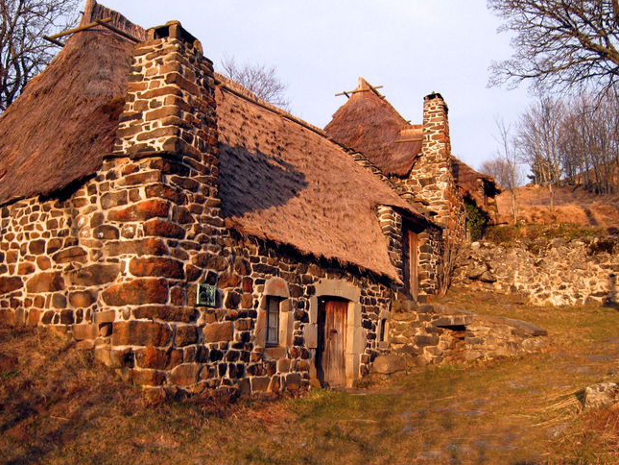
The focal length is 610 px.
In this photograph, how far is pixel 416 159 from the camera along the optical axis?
63.1ft

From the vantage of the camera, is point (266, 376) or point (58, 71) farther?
point (58, 71)

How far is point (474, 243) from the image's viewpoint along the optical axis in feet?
62.8

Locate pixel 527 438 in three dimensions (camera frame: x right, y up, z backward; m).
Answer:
(2.63, -2.48, -7.24)

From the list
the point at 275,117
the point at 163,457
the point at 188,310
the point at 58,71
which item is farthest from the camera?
the point at 275,117

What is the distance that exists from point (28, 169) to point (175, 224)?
3.46 metres

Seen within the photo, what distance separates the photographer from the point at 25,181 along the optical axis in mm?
9664

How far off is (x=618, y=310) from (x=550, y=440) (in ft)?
33.6

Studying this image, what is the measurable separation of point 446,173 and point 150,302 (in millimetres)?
12900

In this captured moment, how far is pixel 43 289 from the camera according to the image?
29.1 ft

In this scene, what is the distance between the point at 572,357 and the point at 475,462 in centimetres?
578

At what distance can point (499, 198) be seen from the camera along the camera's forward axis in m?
38.8

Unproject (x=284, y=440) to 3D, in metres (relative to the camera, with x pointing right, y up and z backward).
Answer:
(-0.33, -2.74, -7.90)

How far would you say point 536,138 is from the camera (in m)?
38.1

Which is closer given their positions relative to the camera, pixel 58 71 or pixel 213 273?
pixel 213 273

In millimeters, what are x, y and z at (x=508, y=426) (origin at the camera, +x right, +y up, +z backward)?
(2620, -2552, -7924)

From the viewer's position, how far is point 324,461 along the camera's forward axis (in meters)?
7.17

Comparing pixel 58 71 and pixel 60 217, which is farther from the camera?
pixel 58 71

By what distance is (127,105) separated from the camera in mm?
8882

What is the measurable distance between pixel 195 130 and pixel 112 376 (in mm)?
3609

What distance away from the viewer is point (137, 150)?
336 inches

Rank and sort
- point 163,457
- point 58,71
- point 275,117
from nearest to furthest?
point 163,457
point 58,71
point 275,117

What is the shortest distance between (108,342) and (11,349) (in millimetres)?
1323
